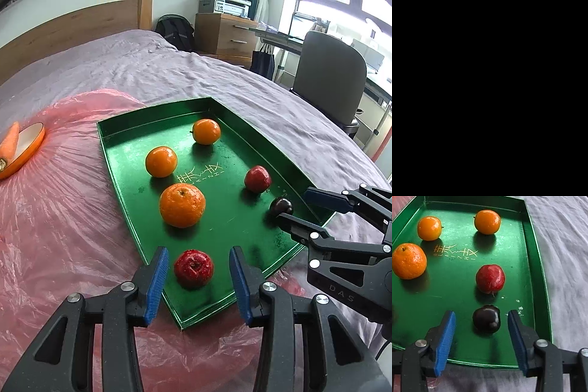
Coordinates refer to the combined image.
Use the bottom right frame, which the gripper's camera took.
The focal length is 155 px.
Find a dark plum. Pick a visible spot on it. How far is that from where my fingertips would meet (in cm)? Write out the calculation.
Where the fingertips would meet: pixel (482, 316), depth ~ 12.9 cm
Dark plum: pixel (487, 319), depth ~ 14.0 cm
Ahead = object depth - fingertip depth = 14.0 - 12.9 = 1.1 cm
Right of the fingertips ~ 0.5 cm
Down from the fingertips ~ 0.5 cm
Straight-line distance = sqrt(ahead**2 + right**2 + down**2) = sqrt(1.1**2 + 0.5**2 + 0.5**2) = 1.3 cm
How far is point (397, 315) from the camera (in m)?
0.15
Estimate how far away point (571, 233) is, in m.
0.27
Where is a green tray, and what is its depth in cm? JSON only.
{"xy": [536, 266], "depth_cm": 19.0}
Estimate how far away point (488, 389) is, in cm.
11.0
